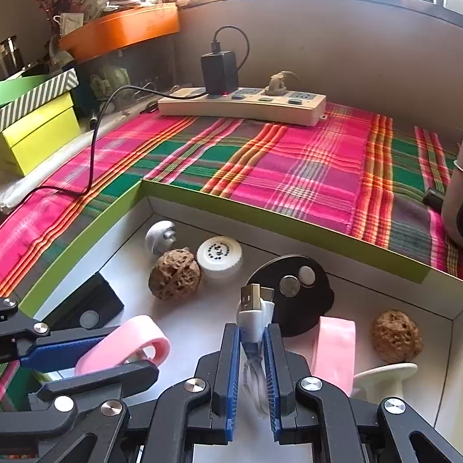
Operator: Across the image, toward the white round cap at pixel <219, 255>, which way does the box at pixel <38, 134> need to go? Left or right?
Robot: Right
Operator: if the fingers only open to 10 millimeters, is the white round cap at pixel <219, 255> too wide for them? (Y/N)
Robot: Y
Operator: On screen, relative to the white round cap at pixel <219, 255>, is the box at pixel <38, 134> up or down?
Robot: Up
